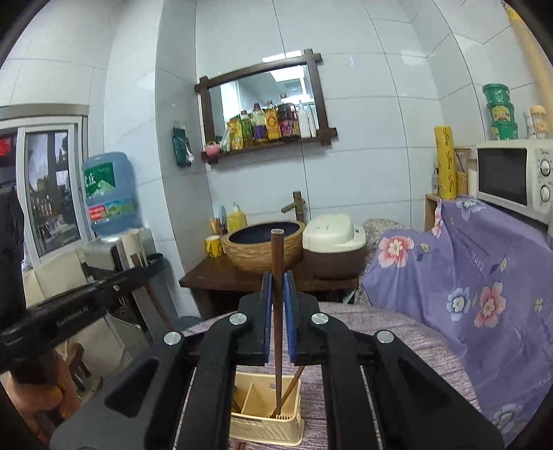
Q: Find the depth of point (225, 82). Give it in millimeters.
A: About 1053 millimeters from the camera.
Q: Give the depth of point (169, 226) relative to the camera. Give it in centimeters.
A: About 92.2 centimeters.
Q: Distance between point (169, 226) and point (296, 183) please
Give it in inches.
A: My estimate is 27.7 inches.
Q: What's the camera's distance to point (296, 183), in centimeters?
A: About 115.4 centimeters.
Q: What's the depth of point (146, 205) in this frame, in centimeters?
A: The depth is 92.3 centimeters.
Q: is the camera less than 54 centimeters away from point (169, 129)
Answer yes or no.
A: No.
